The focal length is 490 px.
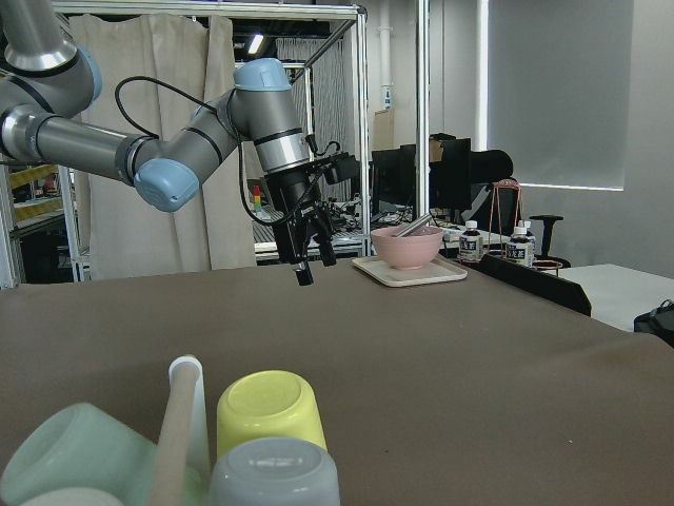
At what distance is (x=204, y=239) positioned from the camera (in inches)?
76.37

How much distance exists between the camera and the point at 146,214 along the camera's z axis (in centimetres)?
187.9

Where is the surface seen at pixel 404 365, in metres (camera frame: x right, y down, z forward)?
(0.097, 0.166, 0.710)

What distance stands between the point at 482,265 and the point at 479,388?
2.159 feet

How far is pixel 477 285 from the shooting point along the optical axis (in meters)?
1.12

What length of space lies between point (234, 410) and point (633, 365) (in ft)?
2.02

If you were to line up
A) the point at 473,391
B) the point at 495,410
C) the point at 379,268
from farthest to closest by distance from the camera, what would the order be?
1. the point at 379,268
2. the point at 473,391
3. the point at 495,410

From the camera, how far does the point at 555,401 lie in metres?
0.59

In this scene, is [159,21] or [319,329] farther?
[159,21]

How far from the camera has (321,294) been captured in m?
1.10

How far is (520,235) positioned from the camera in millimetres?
1193

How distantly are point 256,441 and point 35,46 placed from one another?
27.47 inches

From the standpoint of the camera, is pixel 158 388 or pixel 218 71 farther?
pixel 218 71

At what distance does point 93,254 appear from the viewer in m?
1.87

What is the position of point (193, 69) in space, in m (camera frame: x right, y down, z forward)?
(-0.560, -0.704, 1.881)

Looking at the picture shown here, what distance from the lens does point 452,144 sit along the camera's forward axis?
89.01 inches

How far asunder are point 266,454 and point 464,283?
966mm

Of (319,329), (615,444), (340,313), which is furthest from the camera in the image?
(340,313)

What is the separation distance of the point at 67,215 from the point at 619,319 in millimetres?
1913

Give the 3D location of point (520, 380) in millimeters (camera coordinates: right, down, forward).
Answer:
(242, 170, 645)

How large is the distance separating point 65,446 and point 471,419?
1.428ft

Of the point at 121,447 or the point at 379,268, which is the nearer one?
the point at 121,447

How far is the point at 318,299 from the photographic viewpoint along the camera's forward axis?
3.453 feet
